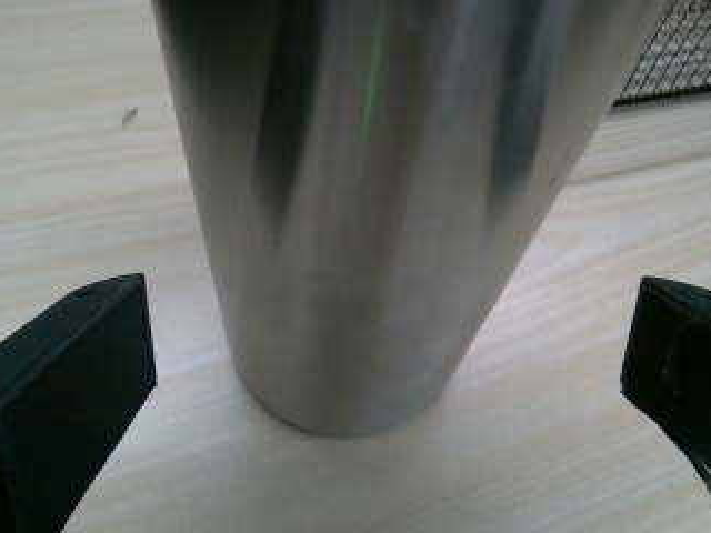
- How far is the spot at pixel column 205, row 156 from me, looking through this camera? Roughly is fine.
- 9 cm
- Let me know the depth of the tumbler located at column 374, row 209. Roughly is fine.
- 9 cm
- Estimate depth: the spot at pixel column 356, row 314. Roughly is fine.
- 11 cm
